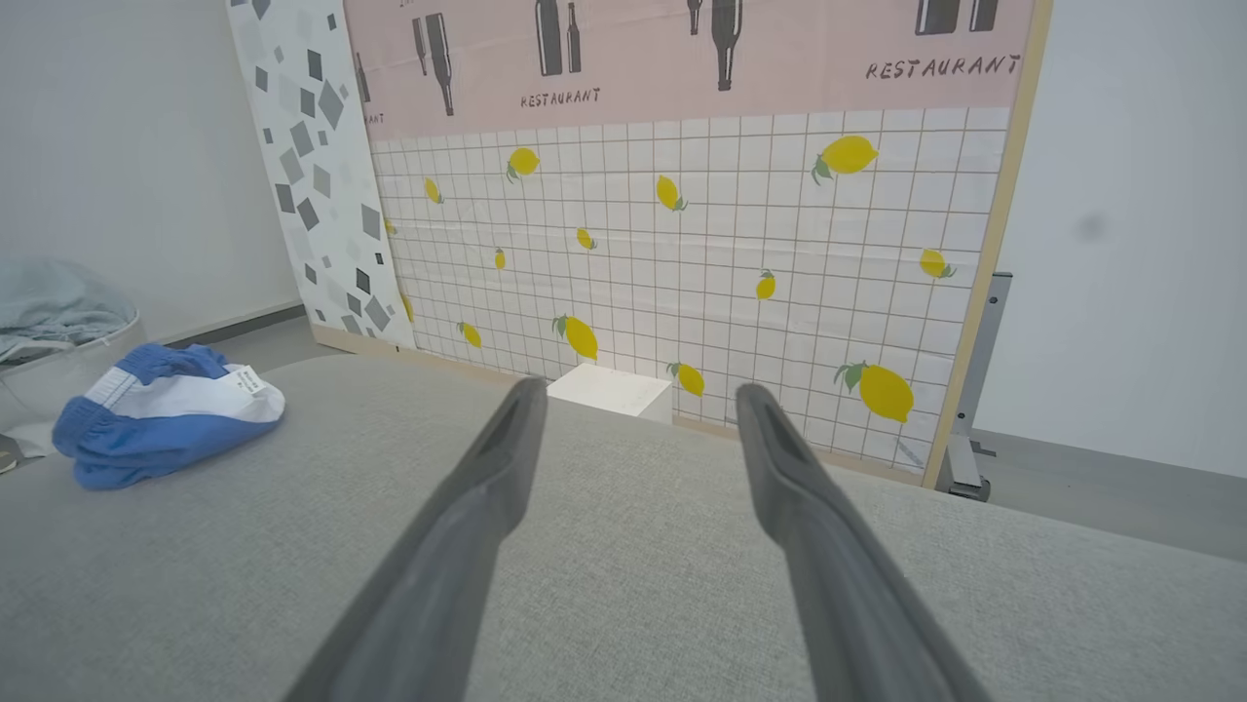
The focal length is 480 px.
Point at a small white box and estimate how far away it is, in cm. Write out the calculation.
Pixel: (609, 391)
Edges: (560, 378), (672, 403)
Size in the image = sqrt((672 - 560)**2 + (403 - 378)**2) = 115 px
Real size ~ 23.6 cm
Distance = focal length * real size / size in the image = 480 * 23.6 / 115 = 98.5 cm
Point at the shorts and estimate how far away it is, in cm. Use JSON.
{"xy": [161, 413], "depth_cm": 34.9}
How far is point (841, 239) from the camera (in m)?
0.721
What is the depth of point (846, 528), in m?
0.072
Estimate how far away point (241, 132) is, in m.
1.669
